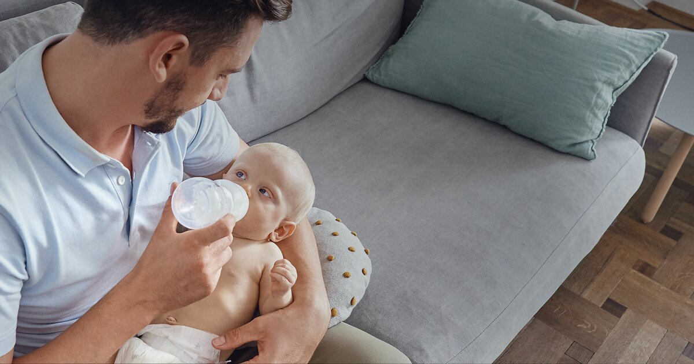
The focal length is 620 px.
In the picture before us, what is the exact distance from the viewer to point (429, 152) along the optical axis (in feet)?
6.31

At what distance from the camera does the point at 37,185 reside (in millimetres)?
932

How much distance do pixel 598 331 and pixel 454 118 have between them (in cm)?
82

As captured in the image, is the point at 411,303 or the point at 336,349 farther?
the point at 411,303

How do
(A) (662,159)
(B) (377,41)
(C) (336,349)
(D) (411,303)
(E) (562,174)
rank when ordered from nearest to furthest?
(C) (336,349) → (D) (411,303) → (E) (562,174) → (B) (377,41) → (A) (662,159)

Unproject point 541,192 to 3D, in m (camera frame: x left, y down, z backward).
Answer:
(-0.56, 0.03, -1.79)

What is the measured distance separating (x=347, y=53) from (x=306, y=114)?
0.84 ft

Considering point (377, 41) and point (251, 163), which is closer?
point (251, 163)

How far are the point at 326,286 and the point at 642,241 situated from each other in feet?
4.92

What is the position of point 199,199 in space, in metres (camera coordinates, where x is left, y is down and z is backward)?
(0.24, 0.03, -1.00)

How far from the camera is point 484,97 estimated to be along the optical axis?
2.00m

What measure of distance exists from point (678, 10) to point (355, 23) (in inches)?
112

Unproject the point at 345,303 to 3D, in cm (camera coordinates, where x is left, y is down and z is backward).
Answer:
(0, 26, -132)

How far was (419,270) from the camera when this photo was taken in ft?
5.05

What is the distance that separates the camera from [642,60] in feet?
6.14

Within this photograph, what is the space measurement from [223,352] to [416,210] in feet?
2.41

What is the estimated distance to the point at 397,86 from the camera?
84.8 inches

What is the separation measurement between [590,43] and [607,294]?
83 cm

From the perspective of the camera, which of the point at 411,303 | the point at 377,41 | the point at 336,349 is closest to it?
the point at 336,349

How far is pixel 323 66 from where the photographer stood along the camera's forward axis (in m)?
2.00

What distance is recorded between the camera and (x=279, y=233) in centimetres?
129

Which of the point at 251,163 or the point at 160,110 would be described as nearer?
the point at 160,110

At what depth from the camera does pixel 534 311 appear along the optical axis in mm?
1629
